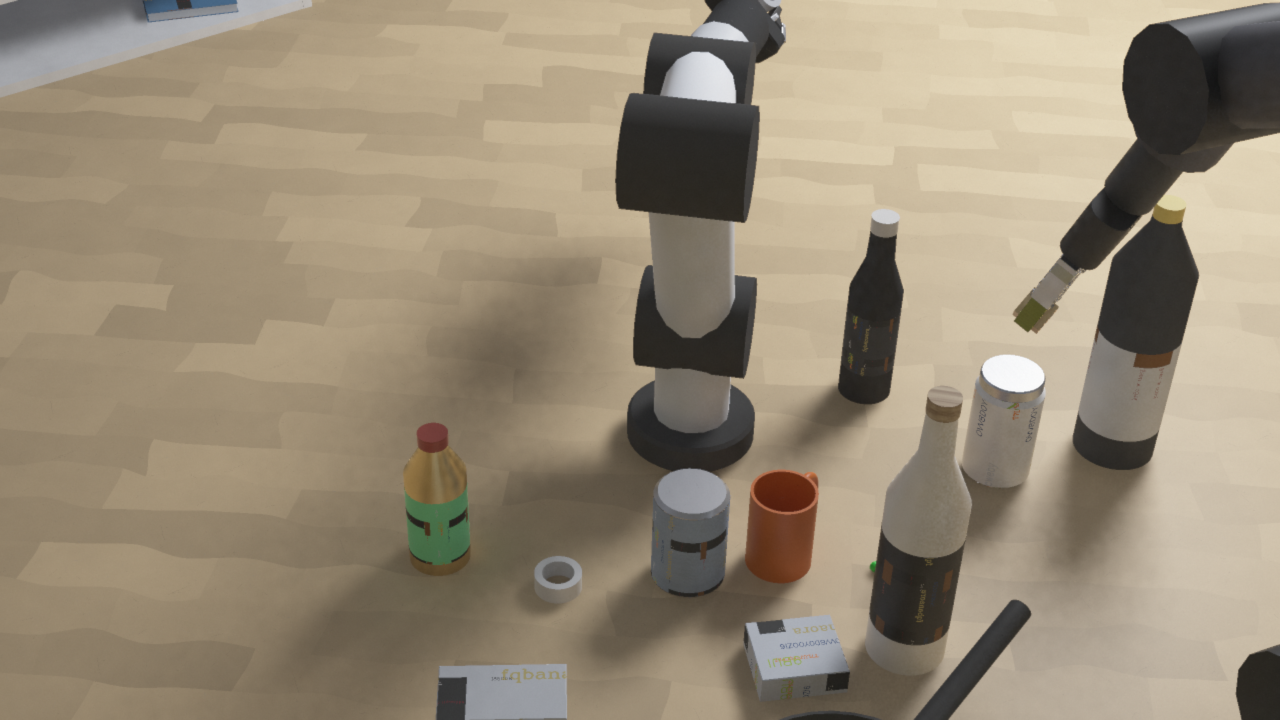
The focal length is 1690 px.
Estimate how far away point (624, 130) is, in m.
1.490
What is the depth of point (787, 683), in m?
1.547
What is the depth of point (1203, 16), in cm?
132.8
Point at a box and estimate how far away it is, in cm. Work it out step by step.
Pixel: (795, 658)
Opposite edges: (749, 663), (842, 652)
Span in pixels = √((842 − 749)² + (663 − 652)²) = 94 px
True span ≈ 8.7 cm
Depth = focal length × true span / span in pixels = 1690 × 8.7 / 94 = 156.4 cm
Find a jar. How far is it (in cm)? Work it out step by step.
Pixel: (1004, 421)
Opposite edges: (990, 486), (1016, 356)
Span in pixels = √((1016 − 990)² + (486 − 356)²) = 133 px
True span ≈ 14.1 cm
Depth = focal length × true span / span in pixels = 1690 × 14.1 / 133 = 179.2 cm
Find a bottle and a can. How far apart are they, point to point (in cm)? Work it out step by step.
Bottle: at (1137, 342), depth ≈ 174.0 cm
Can: at (689, 532), depth ≈ 160.8 cm
Offset in the image plane ≈ 49.8 cm
Depth offset = 174.0 − 160.8 = 13.2 cm
Distance = √(offset in the image plane² + depth offset²) = √(49.8² + 13.2²) = 51.5 cm
